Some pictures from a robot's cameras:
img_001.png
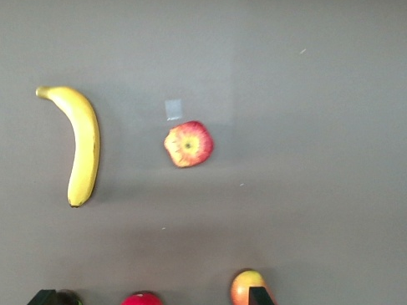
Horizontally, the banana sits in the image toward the left.
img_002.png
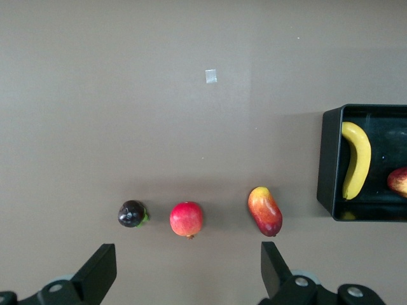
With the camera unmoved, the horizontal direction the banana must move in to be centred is left.
